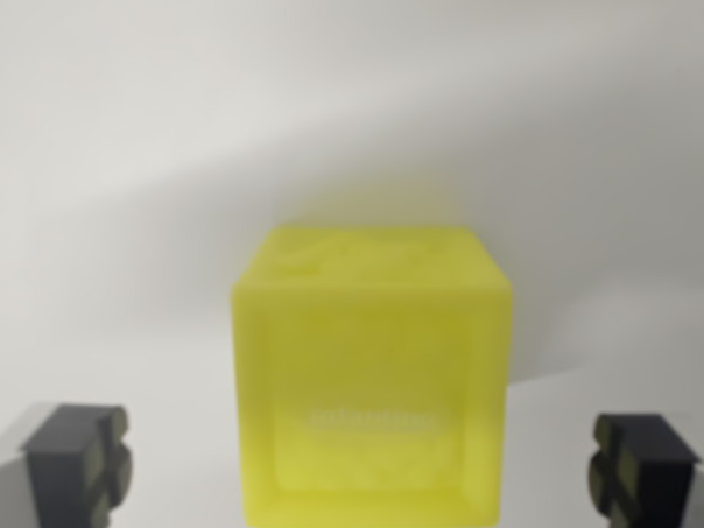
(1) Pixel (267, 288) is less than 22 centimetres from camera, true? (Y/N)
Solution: Y
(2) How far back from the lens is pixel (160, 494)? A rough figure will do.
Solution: Its depth is about 19 centimetres.
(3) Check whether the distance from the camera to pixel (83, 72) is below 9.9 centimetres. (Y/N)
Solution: N
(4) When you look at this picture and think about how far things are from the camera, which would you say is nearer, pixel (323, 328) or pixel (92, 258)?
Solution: Pixel (323, 328) is closer.
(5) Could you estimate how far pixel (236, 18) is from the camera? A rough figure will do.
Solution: It's roughly 15 centimetres from the lens.
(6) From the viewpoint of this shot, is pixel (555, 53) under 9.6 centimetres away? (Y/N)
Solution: N
